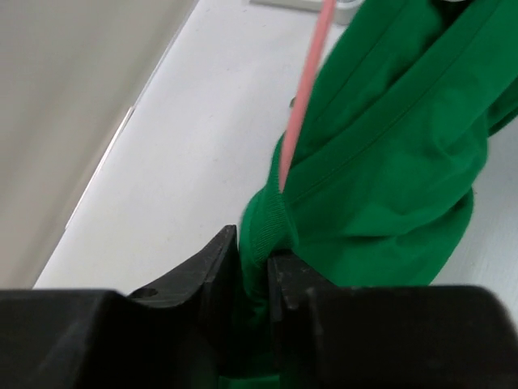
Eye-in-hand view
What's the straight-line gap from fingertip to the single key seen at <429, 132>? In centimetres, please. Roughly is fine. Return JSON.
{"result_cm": null}
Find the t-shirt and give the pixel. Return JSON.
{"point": [388, 155]}
